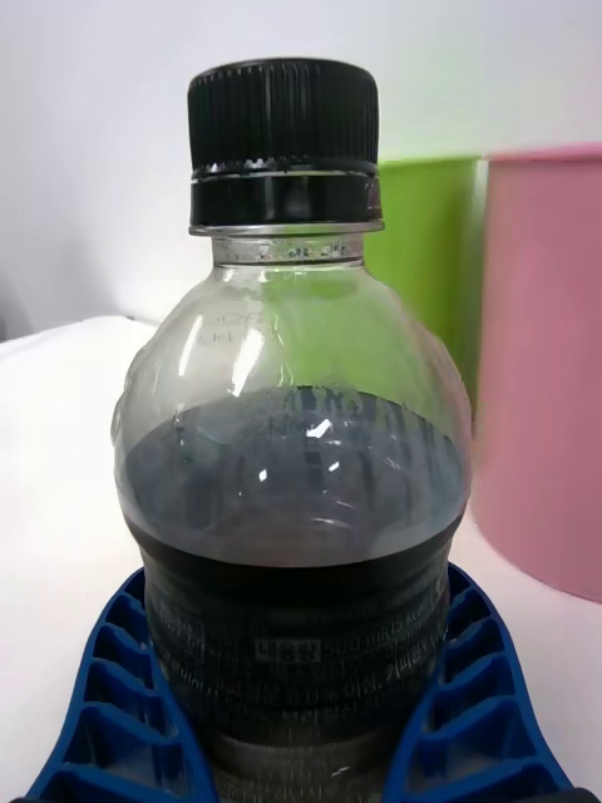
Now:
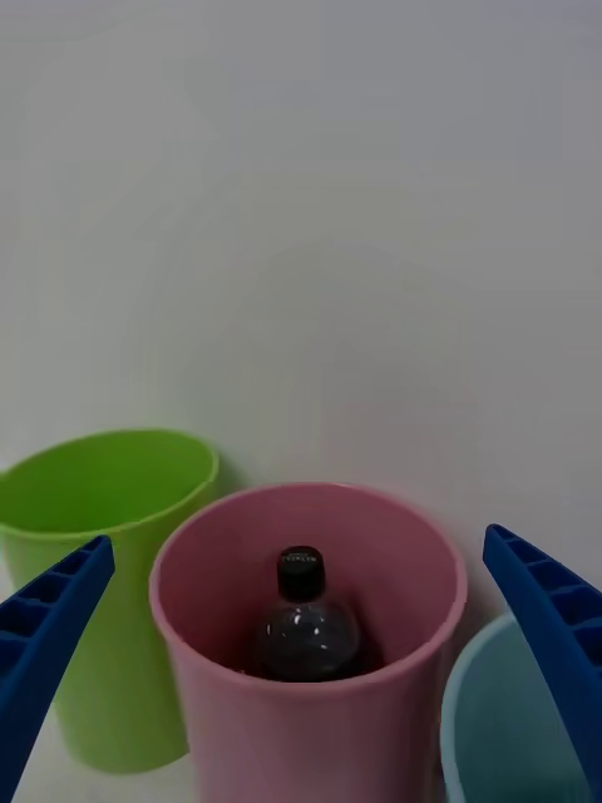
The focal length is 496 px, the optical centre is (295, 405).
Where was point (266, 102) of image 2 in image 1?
out of view
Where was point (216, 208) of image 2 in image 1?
out of view
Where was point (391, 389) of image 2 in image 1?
out of view
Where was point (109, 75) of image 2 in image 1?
out of view
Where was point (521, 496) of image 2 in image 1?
out of view
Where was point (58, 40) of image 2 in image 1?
out of view
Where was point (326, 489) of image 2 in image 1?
out of view
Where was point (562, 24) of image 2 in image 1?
out of view
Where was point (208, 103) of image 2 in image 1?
out of view
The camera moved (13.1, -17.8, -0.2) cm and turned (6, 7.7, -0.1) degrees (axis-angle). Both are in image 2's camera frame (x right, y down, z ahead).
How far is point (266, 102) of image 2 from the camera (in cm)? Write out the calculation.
Match in image 1: out of view, so can't triangulate
Estimated depth ~ 29.6 cm
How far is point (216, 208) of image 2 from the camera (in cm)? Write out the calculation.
Match in image 1: out of view, so can't triangulate
Estimated depth ~ 34.4 cm
